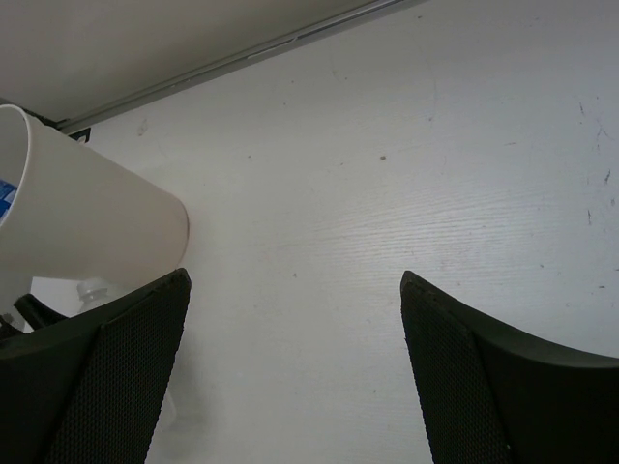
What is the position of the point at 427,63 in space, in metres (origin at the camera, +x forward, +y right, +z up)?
(0.484, 0.152, 0.225)

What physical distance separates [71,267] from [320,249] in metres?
0.293

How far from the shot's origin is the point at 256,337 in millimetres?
498

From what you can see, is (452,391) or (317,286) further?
(317,286)

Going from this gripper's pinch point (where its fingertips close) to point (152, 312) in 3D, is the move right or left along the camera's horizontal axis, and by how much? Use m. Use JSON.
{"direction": "left", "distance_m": 0.042}

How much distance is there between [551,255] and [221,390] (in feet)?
1.389

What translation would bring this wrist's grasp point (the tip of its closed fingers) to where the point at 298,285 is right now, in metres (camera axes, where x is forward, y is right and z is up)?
(0.340, -0.008, -0.045)

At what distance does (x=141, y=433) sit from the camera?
110 mm

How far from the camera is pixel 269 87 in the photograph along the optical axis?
0.589 meters

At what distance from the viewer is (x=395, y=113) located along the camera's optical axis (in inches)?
19.19

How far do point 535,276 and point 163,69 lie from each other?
0.675 meters

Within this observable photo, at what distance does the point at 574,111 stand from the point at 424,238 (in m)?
0.205

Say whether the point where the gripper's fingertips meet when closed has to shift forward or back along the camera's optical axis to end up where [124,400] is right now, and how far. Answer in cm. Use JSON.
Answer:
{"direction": "back", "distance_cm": 5.0}

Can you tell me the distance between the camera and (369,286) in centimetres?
44.9

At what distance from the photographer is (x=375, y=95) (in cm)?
50.5

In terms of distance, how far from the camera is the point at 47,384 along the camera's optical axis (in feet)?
0.232

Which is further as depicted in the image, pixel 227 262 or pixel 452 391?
pixel 227 262

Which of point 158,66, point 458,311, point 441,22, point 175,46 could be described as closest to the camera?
point 458,311

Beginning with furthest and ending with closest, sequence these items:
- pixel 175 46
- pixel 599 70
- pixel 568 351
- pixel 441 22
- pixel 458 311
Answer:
pixel 175 46 > pixel 441 22 > pixel 599 70 > pixel 458 311 > pixel 568 351

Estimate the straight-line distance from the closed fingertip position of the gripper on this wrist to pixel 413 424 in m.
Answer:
0.326

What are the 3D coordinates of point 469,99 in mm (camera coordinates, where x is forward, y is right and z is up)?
(451, 192, 166)

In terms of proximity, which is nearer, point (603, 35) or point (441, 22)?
point (603, 35)

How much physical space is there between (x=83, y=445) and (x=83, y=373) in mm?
16

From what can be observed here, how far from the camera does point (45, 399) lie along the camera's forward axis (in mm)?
70

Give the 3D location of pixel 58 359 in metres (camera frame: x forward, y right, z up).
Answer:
(0.074, -0.049, -0.024)

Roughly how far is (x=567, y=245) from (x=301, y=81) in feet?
1.341

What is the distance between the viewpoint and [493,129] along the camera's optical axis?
431mm
